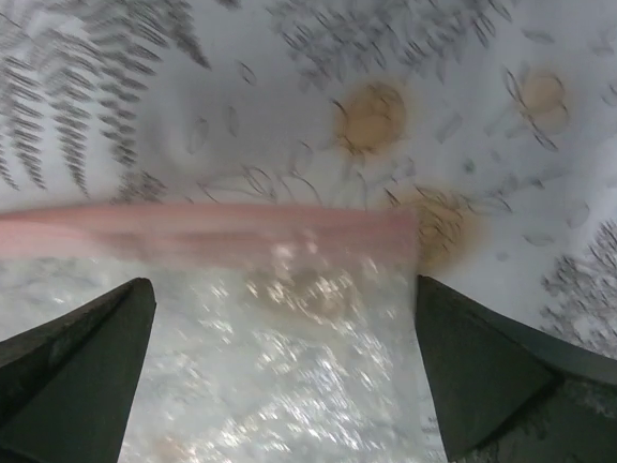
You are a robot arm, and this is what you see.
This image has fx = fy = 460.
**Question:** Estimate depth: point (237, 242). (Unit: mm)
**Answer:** Maybe 161 millimetres.

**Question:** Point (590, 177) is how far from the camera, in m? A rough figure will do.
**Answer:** Depth: 0.13 metres.

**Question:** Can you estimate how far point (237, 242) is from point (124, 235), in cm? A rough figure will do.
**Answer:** I'd say 4 centimetres.

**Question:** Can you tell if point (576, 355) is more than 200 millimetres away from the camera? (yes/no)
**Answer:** No.

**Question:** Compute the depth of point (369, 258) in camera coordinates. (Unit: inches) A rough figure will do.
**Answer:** That's 6 inches.

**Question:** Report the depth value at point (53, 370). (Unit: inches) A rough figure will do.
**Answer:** I'd say 3 inches.

